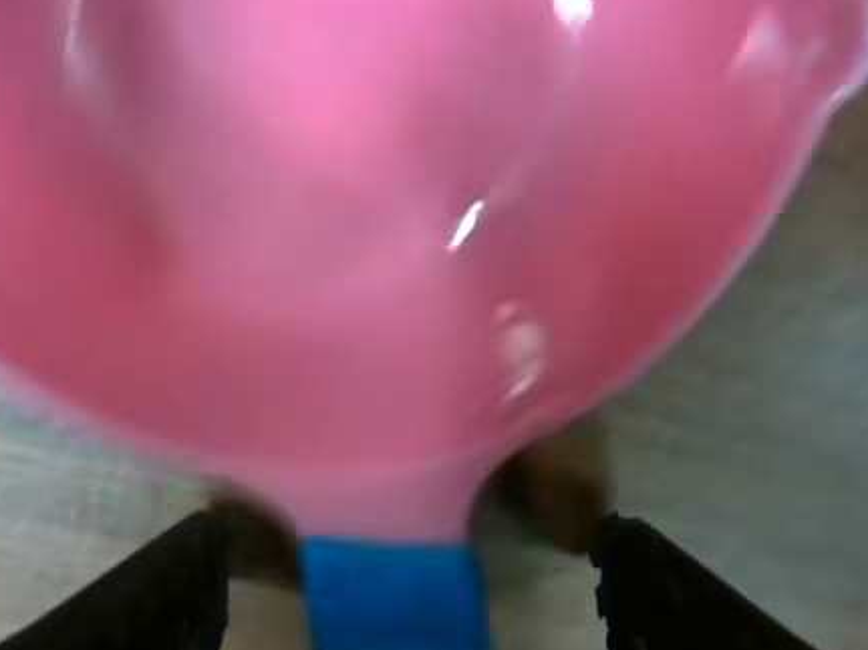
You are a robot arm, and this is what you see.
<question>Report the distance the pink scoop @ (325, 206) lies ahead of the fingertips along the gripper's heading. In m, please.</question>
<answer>About 0.011 metres.</answer>
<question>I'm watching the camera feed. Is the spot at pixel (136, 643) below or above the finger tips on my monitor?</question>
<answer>The spot at pixel (136, 643) appears below the finger tips in the image.</answer>
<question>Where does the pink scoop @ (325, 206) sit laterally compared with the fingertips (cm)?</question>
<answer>That's 1.2 centimetres left.</answer>
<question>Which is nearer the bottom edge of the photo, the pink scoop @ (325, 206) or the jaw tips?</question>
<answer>The jaw tips are nearer the bottom of the photo than the pink scoop @ (325, 206).</answer>
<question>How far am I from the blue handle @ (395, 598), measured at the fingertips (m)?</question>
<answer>Distance is 0.009 metres.</answer>
